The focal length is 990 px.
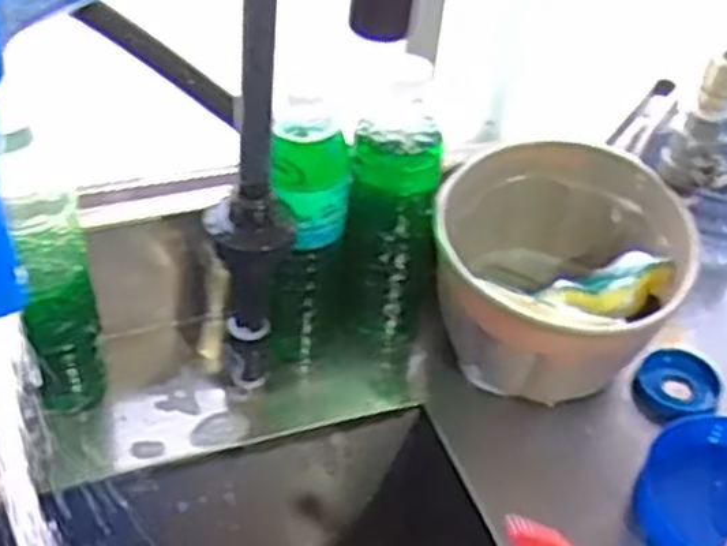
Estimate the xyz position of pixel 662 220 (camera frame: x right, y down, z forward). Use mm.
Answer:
(206, -36, 691)

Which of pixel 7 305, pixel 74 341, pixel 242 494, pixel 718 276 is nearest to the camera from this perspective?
pixel 7 305

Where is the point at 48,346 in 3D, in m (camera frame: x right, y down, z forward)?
(-0.192, 0.044, 0.593)

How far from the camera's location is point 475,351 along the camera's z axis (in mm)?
670

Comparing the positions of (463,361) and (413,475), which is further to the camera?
(413,475)

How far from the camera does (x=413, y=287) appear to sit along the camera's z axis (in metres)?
0.69

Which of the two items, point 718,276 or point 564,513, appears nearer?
point 564,513

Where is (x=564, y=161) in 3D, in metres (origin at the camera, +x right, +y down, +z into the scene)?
(0.141, -0.078, 0.701)

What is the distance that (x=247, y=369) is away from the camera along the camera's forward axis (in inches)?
25.46

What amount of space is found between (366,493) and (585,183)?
0.27m

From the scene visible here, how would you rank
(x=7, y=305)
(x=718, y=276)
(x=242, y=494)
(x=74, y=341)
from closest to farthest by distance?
(x=7, y=305), (x=74, y=341), (x=242, y=494), (x=718, y=276)

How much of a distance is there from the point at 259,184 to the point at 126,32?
200 mm

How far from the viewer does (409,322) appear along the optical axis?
707 millimetres

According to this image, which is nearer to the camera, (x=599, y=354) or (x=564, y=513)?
(x=599, y=354)

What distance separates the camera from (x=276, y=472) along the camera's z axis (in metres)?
0.67

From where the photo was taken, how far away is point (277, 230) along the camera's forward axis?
56.9 cm

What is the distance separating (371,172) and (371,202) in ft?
0.08

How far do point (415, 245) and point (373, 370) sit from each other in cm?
11.5

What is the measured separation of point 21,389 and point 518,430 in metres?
0.48

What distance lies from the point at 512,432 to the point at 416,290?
126 millimetres

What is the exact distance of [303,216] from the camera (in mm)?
601

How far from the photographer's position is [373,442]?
671 mm

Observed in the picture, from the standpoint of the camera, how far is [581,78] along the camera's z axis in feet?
2.65
